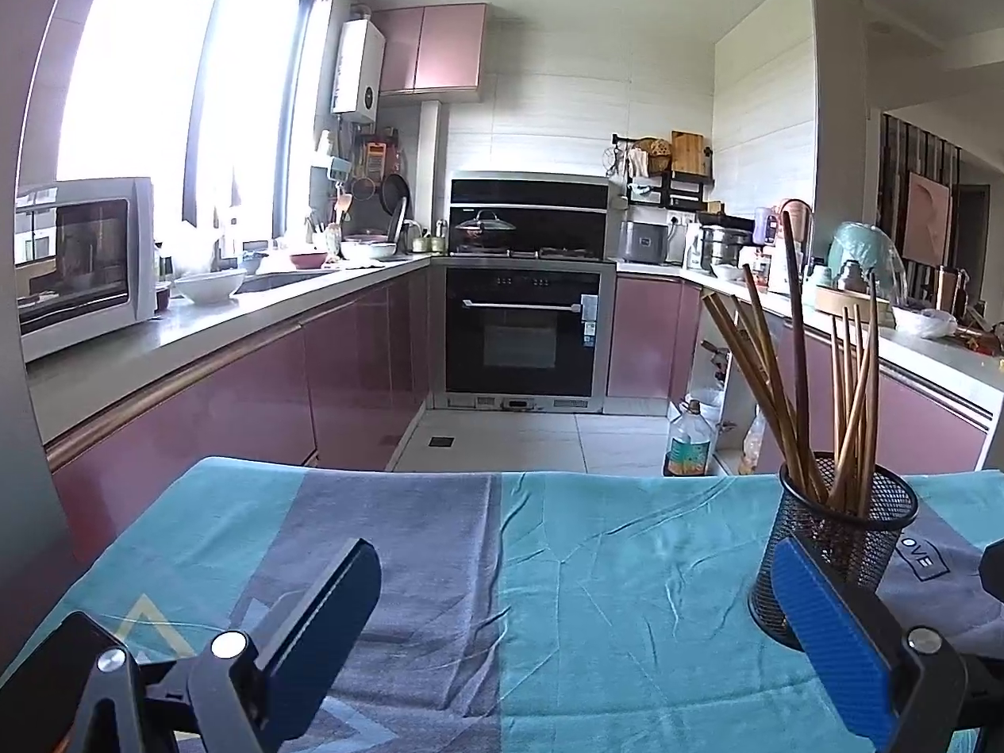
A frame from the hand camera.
Q1. will need to grip the oven seen at [523, 339], how wide is it
Say it as you would aloud.
A1. Eighty-six centimetres

Q2. Which is nearer to us in this shot, the bottle seen at [690, 432] or the oven seen at [523, 339]?
A2. The bottle

